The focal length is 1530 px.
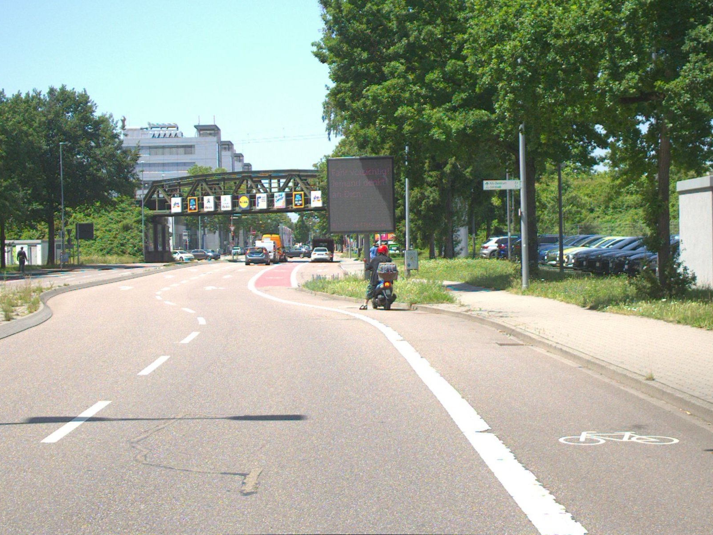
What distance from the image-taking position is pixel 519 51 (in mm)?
29451

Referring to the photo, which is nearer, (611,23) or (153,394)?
(153,394)

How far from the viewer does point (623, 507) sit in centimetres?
886

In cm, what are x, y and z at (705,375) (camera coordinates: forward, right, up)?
(1602, 365, -112)

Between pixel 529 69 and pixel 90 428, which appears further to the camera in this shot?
pixel 529 69

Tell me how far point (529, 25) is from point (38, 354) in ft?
44.1

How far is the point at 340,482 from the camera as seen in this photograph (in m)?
9.87

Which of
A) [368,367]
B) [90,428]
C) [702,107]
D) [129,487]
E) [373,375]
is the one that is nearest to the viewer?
[129,487]

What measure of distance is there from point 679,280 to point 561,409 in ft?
58.3

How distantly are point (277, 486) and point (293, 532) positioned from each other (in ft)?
5.03

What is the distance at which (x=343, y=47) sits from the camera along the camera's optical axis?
4837cm

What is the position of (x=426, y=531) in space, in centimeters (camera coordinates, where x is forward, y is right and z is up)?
(814, 37, -140)

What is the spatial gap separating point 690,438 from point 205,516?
478 centimetres

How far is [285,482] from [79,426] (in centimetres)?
347

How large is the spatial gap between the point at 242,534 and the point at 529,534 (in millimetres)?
1537

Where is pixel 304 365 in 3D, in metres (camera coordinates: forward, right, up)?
(19.40, -0.66, -1.23)

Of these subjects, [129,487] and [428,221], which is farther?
[428,221]

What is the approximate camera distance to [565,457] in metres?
11.0

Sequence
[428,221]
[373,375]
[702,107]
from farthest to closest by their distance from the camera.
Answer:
[428,221], [702,107], [373,375]

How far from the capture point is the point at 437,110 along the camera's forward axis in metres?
46.4

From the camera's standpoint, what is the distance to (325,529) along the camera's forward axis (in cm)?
825

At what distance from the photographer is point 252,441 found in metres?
11.9

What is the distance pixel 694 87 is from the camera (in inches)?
1089
